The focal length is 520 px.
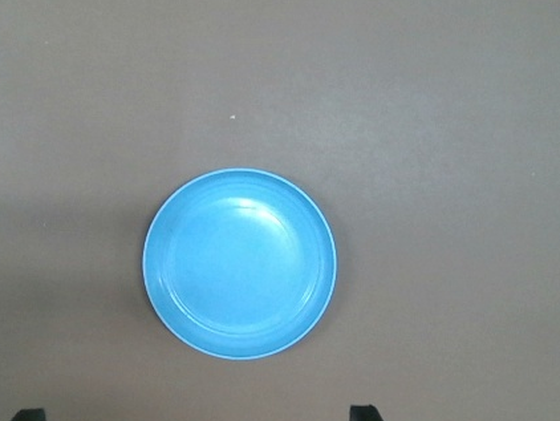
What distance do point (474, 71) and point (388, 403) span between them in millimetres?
360

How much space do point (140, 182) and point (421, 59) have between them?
31.6 cm

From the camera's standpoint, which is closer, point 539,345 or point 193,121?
point 193,121

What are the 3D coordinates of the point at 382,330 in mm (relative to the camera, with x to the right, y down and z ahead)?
(109, 128, 556)

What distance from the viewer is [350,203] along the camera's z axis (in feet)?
1.791

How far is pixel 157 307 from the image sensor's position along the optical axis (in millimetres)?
520

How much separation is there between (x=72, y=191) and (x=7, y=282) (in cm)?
12.4

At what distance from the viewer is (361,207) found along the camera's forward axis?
54.7cm

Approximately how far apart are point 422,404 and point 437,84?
13.37 inches

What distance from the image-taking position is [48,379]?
1.774ft

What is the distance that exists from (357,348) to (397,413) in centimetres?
8.6

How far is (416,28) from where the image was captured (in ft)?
1.769

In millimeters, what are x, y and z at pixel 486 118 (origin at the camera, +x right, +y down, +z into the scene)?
(210, -93, 549)

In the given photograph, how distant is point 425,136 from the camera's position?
546mm

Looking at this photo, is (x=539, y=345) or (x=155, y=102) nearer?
(x=155, y=102)

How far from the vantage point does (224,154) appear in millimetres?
536

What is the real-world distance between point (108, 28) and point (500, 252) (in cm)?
47.1

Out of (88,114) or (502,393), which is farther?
(502,393)

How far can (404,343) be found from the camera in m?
0.559

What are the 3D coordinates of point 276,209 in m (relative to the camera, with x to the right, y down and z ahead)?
(-0.005, -0.001, 0.533)

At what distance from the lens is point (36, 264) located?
53.2cm
